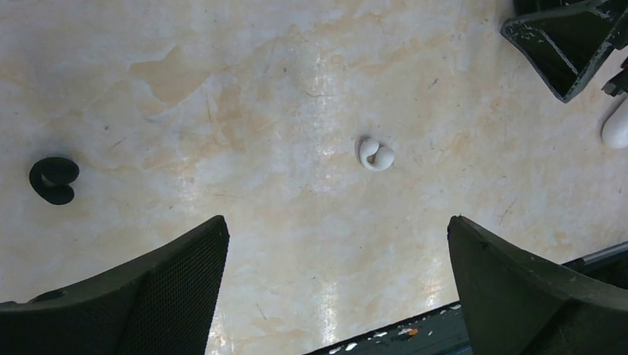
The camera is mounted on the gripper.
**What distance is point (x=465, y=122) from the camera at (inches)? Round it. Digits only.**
12

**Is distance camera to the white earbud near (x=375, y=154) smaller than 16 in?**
Yes

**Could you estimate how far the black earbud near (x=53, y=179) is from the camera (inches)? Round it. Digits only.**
8

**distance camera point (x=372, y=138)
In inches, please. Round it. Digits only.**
11

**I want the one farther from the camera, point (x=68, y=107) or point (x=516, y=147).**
point (x=516, y=147)

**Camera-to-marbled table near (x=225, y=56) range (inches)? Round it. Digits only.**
9

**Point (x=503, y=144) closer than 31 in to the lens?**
Yes

